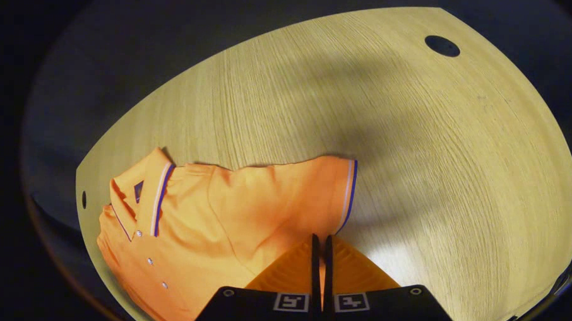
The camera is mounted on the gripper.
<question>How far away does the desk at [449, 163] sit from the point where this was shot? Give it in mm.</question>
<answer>144 millimeters</answer>
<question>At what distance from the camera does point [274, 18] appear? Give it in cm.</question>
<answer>24.0 centimeters</answer>
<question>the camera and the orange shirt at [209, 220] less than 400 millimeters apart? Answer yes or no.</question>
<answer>yes</answer>
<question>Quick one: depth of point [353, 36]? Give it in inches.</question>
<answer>8.6 inches</answer>
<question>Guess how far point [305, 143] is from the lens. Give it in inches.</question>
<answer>7.5 inches</answer>
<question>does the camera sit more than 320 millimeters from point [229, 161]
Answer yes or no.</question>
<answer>no</answer>
